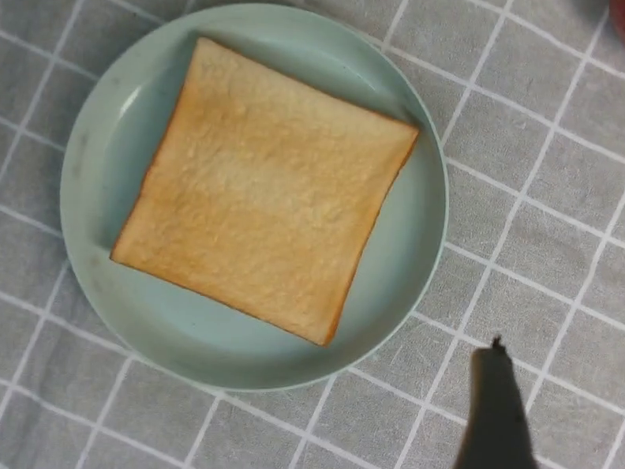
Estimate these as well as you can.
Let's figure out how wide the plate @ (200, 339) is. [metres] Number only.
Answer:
0.189
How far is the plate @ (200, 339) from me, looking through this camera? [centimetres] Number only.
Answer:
36.1
